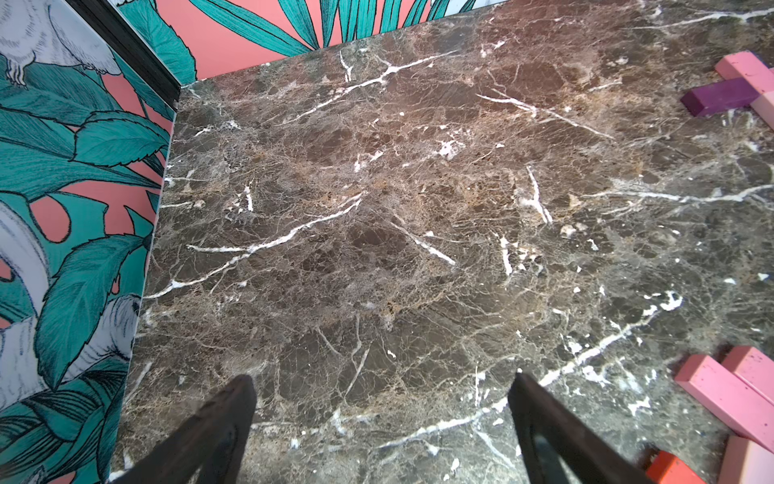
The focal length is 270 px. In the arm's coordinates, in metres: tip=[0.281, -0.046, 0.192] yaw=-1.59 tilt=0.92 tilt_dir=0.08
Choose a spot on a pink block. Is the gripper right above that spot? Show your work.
Pink block: pixel (694, 377)
Where the gripper would land: (403, 378)
Error right in the image ~ 0.233 m
Error up in the image ~ 0.000 m
Image right, in the arm's axes = (cos(yaw), sin(yaw)) = (cos(-1.59), sin(-1.59)) = (-0.019, -1.000)
Image up, in the arm's axes = (-sin(yaw), cos(yaw)) = (1.000, -0.019)
Move = error right * image right + error up * image up = 0.233 * (-0.019, -1.000) + 0.000 * (1.000, -0.019) = (-0.004, -0.233) m
Target = tip + move = (0.281, -0.046) + (-0.004, -0.233) = (0.277, -0.279) m
Length of the move = sqrt((-0.004)**2 + (-0.233)**2) = 0.233 m
Lined up (within 0.02 m)? 0.233 >= 0.02, so no
